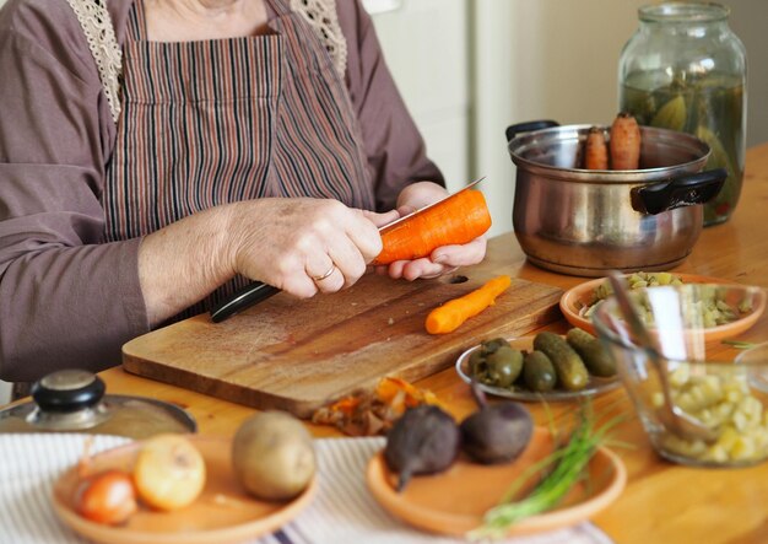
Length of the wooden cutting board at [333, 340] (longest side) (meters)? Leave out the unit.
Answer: 0.39
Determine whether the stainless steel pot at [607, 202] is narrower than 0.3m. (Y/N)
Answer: Y
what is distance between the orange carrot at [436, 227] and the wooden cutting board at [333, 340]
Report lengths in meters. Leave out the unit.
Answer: 0.21
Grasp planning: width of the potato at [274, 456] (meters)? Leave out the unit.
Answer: 0.06
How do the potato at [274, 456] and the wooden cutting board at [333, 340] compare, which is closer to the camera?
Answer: potato
